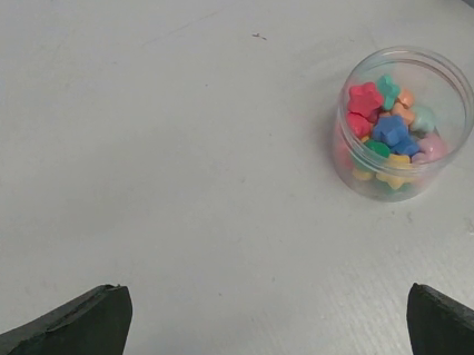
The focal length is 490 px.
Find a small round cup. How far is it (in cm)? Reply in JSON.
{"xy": [389, 181], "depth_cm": 31.1}
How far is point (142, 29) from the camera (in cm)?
38.8
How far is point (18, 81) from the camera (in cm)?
38.4
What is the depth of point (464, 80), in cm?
29.3
